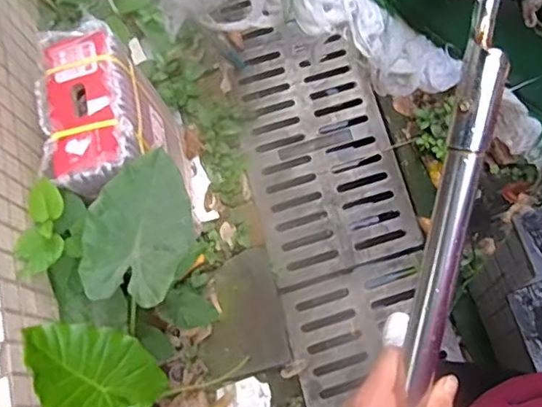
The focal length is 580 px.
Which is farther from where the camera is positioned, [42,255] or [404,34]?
[42,255]

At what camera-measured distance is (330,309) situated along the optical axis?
1.373 metres

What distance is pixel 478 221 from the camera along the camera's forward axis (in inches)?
53.01

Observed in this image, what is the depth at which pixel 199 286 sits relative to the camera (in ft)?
4.591

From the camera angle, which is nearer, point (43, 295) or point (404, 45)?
point (404, 45)

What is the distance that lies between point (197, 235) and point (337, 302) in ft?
1.238

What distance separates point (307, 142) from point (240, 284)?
40.0cm

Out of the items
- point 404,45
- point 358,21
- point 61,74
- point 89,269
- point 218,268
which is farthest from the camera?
point 218,268

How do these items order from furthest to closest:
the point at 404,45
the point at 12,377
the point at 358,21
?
the point at 12,377
the point at 404,45
the point at 358,21

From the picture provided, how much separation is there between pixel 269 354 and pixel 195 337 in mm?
173

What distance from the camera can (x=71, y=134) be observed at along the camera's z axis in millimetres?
1155

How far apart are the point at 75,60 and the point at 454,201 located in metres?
1.013

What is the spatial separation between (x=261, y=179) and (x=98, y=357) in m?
0.620

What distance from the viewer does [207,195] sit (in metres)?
1.482

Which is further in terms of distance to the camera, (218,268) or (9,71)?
(218,268)

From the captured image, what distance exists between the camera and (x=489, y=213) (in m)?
1.350

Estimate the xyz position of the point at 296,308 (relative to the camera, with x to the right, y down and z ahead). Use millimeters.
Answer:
(69, 251, 1388)

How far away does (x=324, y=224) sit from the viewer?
143.1 centimetres

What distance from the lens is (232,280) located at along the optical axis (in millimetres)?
1421

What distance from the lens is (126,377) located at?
108.9cm

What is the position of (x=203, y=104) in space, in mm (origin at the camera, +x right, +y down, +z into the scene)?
(-164, -261, 1603)

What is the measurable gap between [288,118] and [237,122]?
5.29 inches

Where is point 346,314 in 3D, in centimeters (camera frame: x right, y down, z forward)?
(18.6, 26.5, 136.1)
